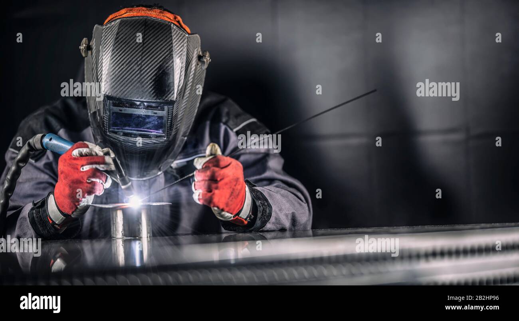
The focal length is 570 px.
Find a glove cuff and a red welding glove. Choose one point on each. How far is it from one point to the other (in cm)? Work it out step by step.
Glove cuff: pixel (46, 223), depth ≈ 111.0 cm
Red welding glove: pixel (222, 186), depth ≈ 104.7 cm
Gap across the image ≈ 35.2 cm
Depth gap = 111.0 − 104.7 = 6.3 cm
Total distance = √(gap across the image² + depth gap²) = √(35.2² + 6.3²) = 35.8 cm
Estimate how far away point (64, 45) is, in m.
1.404
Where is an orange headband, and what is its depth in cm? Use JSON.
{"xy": [148, 14], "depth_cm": 113.5}
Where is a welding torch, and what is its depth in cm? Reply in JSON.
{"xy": [66, 145], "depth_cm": 107.7}
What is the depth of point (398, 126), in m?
1.441
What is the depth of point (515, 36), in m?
1.448
